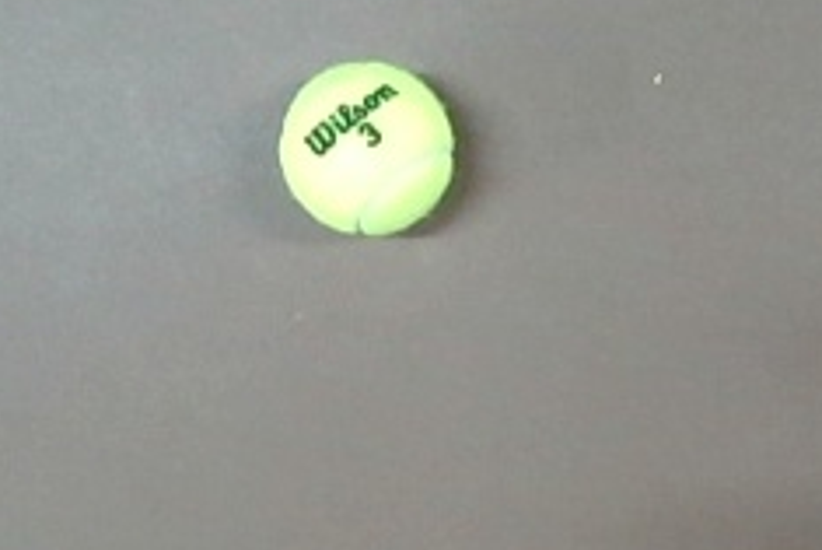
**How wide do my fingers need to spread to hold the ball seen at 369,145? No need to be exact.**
7 centimetres.

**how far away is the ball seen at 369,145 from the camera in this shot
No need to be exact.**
52 centimetres.

